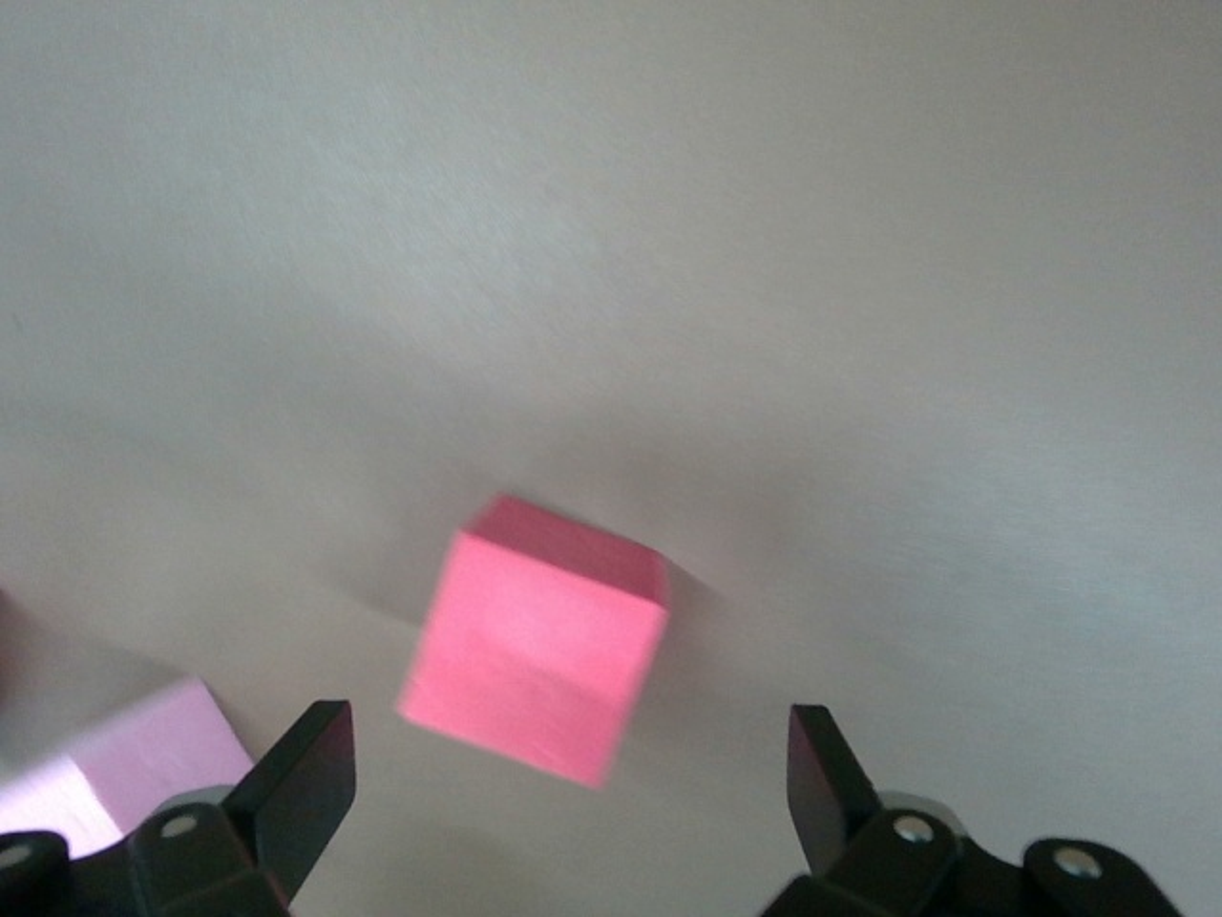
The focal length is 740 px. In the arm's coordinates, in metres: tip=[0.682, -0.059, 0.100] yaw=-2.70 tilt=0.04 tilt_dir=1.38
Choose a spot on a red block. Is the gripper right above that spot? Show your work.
Red block: at (539, 660)
Going straight down, the gripper lands at: (584, 664)
Gap right in the image ≈ -0.013 m
Gap up in the image ≈ 0.002 m
Image right, in the arm's axes = (cos(yaw), sin(yaw)) = (cos(-2.70), sin(-2.70)) = (-0.904, -0.427)
Image up, in the arm's axes = (-sin(yaw), cos(yaw)) = (0.427, -0.904)
Move = gap right * image right + gap up * image up = -0.013 * (-0.904, -0.427) + 0.002 * (0.427, -0.904) = (0.013, 0.004) m
Goal = tip + move = (0.682, -0.059) + (0.013, 0.004) = (0.695, -0.055) m
Length of the move = sqrt(0.013^2 + 0.004^2) = 0.014 m
Lined up (within 0.02 m)? 0.014 < 0.02, so yes
